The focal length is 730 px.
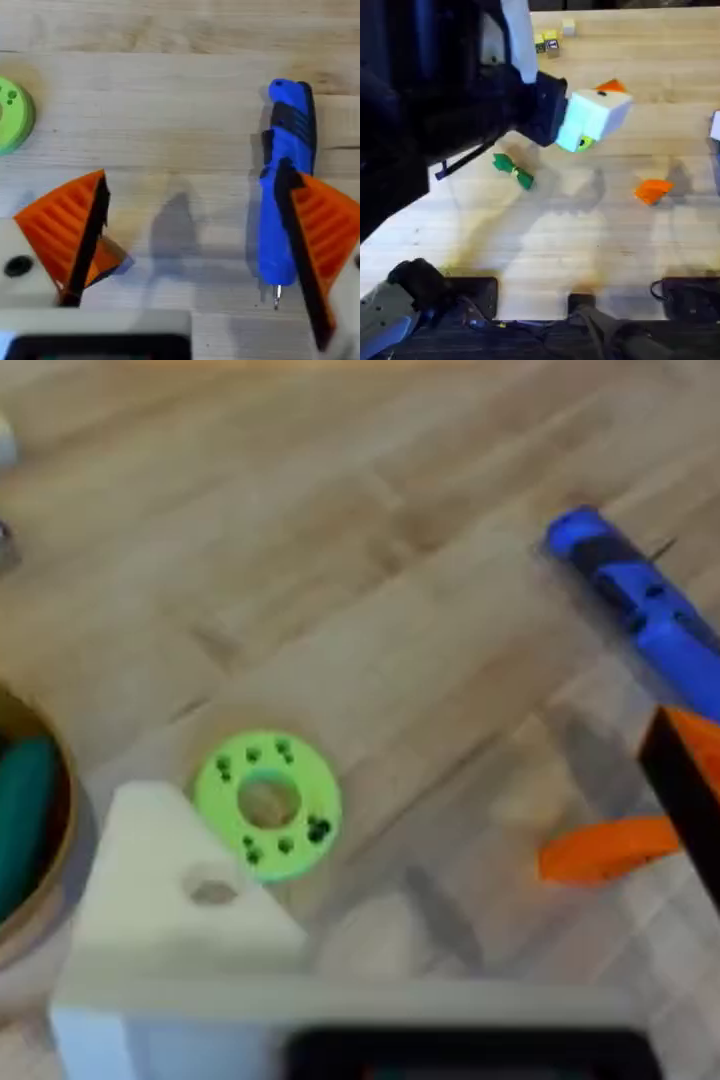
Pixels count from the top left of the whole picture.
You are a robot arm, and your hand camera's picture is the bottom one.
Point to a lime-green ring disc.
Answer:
[267, 801]

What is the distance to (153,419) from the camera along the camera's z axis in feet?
1.830

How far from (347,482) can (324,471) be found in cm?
2.0

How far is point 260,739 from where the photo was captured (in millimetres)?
444

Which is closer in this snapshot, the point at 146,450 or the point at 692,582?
the point at 146,450

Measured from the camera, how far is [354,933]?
427 millimetres

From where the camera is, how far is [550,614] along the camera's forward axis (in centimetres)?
58.4

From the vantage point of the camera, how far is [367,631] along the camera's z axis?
0.527 m

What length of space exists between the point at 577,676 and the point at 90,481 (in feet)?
1.270

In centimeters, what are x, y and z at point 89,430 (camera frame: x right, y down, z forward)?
(-20.4, -21.7, 53.6)

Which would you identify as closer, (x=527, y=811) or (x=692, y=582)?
(x=527, y=811)

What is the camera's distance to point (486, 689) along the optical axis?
1.754 ft

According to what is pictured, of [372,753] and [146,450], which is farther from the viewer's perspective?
[146,450]

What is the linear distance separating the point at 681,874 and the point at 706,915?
29 millimetres

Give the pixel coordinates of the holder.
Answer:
[177, 910]

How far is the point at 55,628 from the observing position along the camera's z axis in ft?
1.507

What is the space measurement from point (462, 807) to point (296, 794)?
0.117m

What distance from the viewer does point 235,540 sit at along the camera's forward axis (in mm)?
529

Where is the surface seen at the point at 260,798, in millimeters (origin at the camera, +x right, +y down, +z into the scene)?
(-61, 48, 442)
